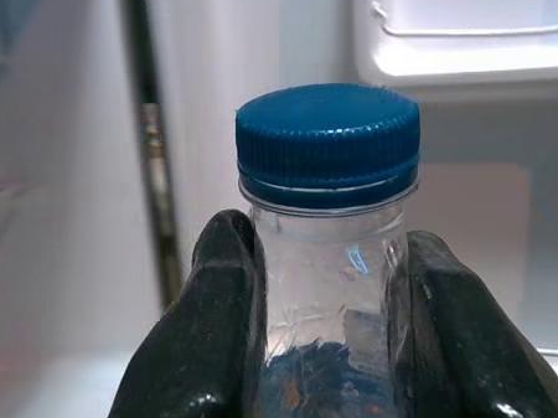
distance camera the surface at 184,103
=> I'd estimate 372 mm.
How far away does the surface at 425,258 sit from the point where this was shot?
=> Looks like 79 mm.
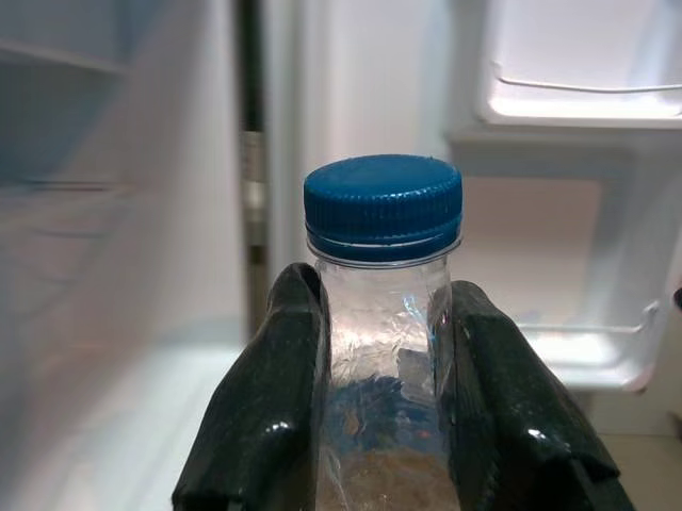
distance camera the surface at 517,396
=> I'd estimate 60 mm.
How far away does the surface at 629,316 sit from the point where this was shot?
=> Looks like 362 mm.
